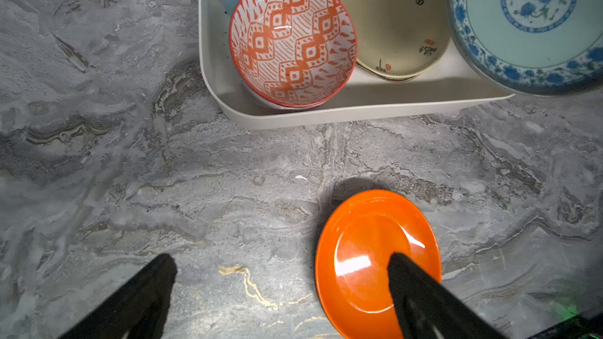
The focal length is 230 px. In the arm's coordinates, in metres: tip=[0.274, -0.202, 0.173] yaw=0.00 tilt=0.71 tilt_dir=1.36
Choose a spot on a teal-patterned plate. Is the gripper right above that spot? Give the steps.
Teal-patterned plate: at (528, 2)
Spot straight below the gripper: (255, 223)
Gap right in the image ~ 0.203 m
Gap up in the image ~ 0.165 m
Image right, in the arm's axes = (cos(yaw), sin(yaw)) = (cos(0.00), sin(0.00)) = (1.000, 0.000)
Image up, in the arm's axes = (-sin(yaw), cos(yaw)) = (0.000, 1.000)
Move = gap right * image right + gap up * image up = 0.203 * (1.000, 0.000) + 0.165 * (0.000, 1.000) = (0.203, 0.165) m
Target = tip + move = (0.274, -0.202) + (0.203, 0.165) = (0.477, -0.037) m
Length of the move = sqrt(0.203**2 + 0.165**2) = 0.262 m
Lined up (within 0.02 m)? 0.262 >= 0.02, so no
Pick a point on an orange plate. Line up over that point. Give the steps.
Orange plate: at (378, 224)
Spot straight below the gripper: (255, 223)
Gap right in the image ~ 0.145 m
Gap up in the image ~ -0.004 m
Image right, in the arm's axes = (cos(yaw), sin(yaw)) = (cos(0.00), sin(0.00)) = (1.000, 0.000)
Image up, in the arm's axes = (-sin(yaw), cos(yaw)) = (0.000, 1.000)
Move = gap right * image right + gap up * image up = 0.145 * (1.000, 0.000) + (-0.004) * (0.000, 1.000) = (0.145, -0.004) m
Target = tip + move = (0.274, -0.202) + (0.145, -0.004) = (0.419, -0.206) m
Length of the move = sqrt(0.145**2 + (-0.004)**2) = 0.145 m
Lined up already (within 0.02 m)? 0.145 >= 0.02, so no
